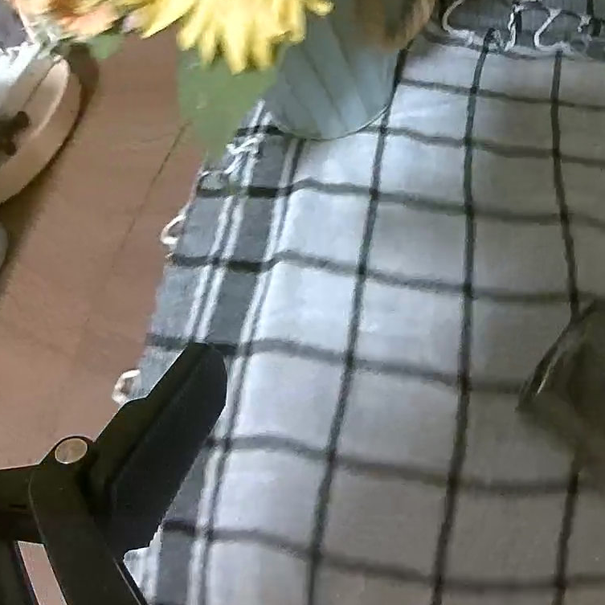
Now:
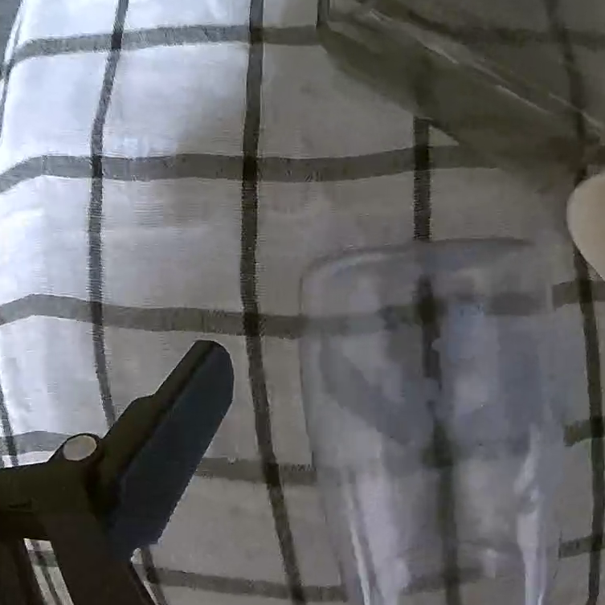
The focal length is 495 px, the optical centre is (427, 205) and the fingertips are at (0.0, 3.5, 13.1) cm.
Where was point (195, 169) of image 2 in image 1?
[410, 477]
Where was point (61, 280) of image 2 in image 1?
[286, 526]
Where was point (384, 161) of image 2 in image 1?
[546, 486]
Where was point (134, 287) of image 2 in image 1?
[348, 546]
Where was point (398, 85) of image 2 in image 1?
[565, 443]
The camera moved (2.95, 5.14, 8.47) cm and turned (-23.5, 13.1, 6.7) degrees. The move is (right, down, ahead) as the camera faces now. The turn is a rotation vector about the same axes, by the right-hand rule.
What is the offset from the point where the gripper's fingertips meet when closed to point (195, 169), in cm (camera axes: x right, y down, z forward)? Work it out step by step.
Same point in image 1: (410, 477)
Lens distortion: too large to triangulate
Estimated depth: about 15.7 cm
Right of the camera: about -8.0 cm
Down from the camera: about -1.3 cm
From the fingertips = (right, down, depth) - fingertips = (-8.0, -1.3, 15.7) - (0.0, 3.5, 13.1) = (-8.0, -4.8, 2.6) cm
Is that point where the fingertips would close? no
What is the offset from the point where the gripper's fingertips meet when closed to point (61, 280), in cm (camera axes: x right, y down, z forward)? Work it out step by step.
Same point in image 1: (286, 526)
Lens distortion: too large to triangulate
Estimated depth: about 14.3 cm
Right of the camera: about -13.4 cm
Down from the camera: about 2.7 cm
From the fingertips = (right, down, depth) - fingertips = (-13.4, 2.7, 14.3) - (0.0, 3.5, 13.1) = (-13.4, -0.8, 1.2) cm
Is that point where the fingertips would close? no
